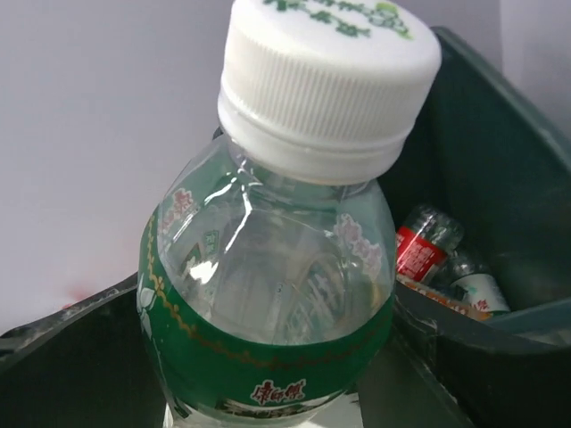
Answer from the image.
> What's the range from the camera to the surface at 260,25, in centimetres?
It's 6.0 cm away.
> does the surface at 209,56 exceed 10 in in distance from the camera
yes
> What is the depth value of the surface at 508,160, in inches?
That's 12.4 in.
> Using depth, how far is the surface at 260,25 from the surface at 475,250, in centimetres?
Close to 51.9 cm.
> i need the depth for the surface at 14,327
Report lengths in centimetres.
93.5 cm from the camera.
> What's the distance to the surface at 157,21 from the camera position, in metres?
That's 0.436 m.
